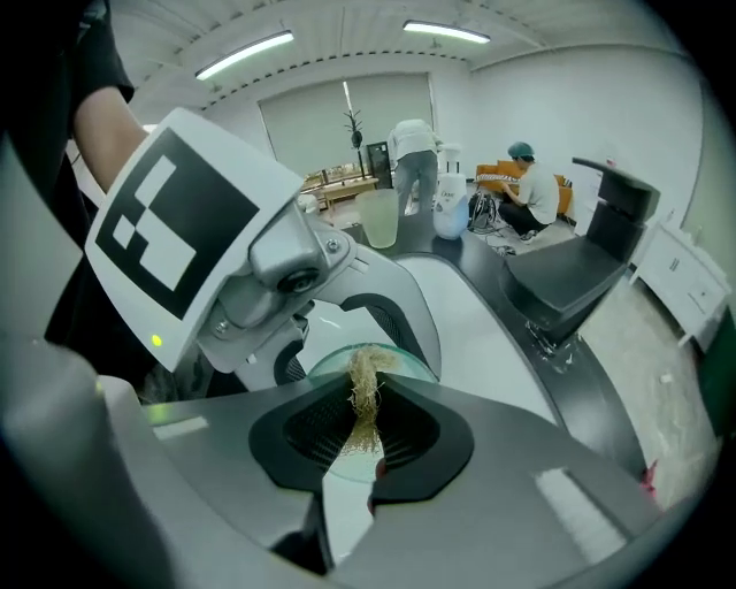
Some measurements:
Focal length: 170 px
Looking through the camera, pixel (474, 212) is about 180.0 centimeters away.
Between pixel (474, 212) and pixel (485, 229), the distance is 24.7 centimeters.
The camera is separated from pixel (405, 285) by 11.7 centimeters.
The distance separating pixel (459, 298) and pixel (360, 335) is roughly 15.2 centimeters.
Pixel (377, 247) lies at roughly 35.0 centimeters from the camera.
